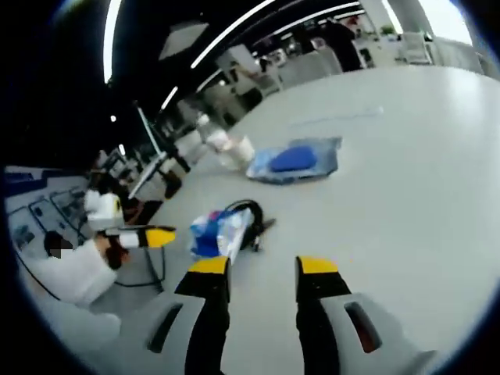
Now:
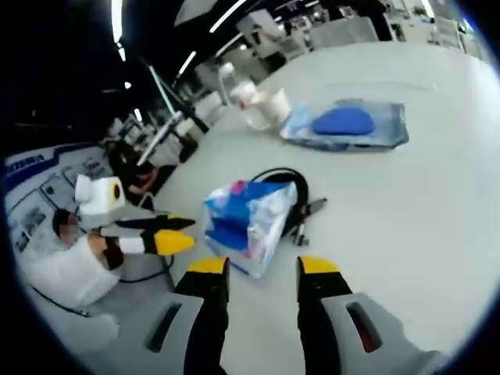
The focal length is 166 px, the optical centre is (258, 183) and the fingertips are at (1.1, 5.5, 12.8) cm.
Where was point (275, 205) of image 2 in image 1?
[235, 223]
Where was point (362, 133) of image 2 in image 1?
[305, 167]
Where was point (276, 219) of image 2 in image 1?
[236, 232]
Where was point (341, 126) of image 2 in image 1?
[290, 163]
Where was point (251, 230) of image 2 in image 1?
[219, 240]
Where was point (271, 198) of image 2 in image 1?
[232, 217]
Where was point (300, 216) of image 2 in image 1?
[255, 232]
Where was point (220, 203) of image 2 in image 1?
[202, 226]
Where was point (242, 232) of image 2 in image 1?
[216, 244]
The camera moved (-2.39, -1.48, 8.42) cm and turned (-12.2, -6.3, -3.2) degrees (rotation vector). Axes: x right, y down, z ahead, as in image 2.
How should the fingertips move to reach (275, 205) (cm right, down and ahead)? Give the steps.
Same point in image 1: (235, 223)
Lens distortion: too large to triangulate
Depth by eye ≈ 14.6 cm
Right of the camera = (x - centre x) · depth / focal length = (275 - 258) · 14.6 / 166 = 1.5 cm
Down from the camera = (y - centre y) · depth / focal length = (205 - 183) · 14.6 / 166 = 1.9 cm
From the fingertips = (right, down, depth) - fingertips = (1.5, 1.9, 14.6) - (1.1, 5.5, 12.8) = (0.4, -3.6, 1.8) cm
Between the fingers? no
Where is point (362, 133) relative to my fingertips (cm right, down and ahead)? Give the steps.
Same point in image 1: (305, 167)
Lens distortion: too large to triangulate
Depth by eye ≈ 19.3 cm
Right of the camera ≈ 14.7 cm
Down from the camera ≈ -6.9 cm
From the fingertips = (right, down, depth) - fingertips = (14.7, -6.9, 19.3) - (1.1, 5.5, 12.8) = (13.6, -12.4, 6.5) cm
Between the fingers? no
